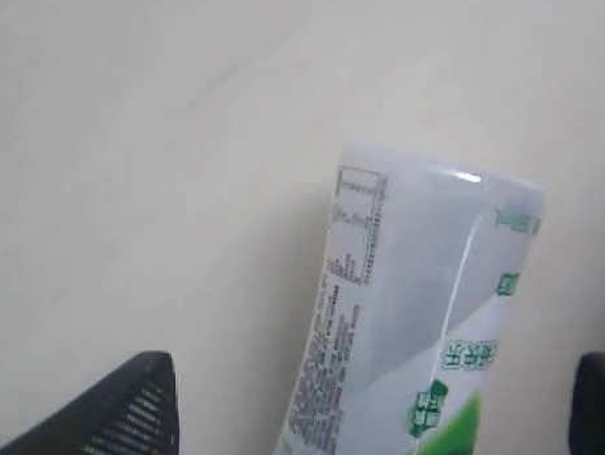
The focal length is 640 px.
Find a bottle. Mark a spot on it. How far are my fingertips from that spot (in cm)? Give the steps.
Where the fingertips would meet: pixel (380, 400), depth: about 12.0 cm
Bottle: pixel (401, 325), depth: about 17.2 cm
Ahead = object depth - fingertip depth = 17.2 - 12.0 = 5.2 cm
Right of the fingertips: about 0.6 cm
Down from the fingertips: about -0.5 cm
Straight-line distance = sqrt(ahead^2 + right^2 + down^2) = sqrt(5.2^2 + 0.6^2 + (-0.5)^2) = 5.3 cm
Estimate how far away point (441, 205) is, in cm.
16.8
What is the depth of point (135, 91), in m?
0.26
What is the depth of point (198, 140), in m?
0.25
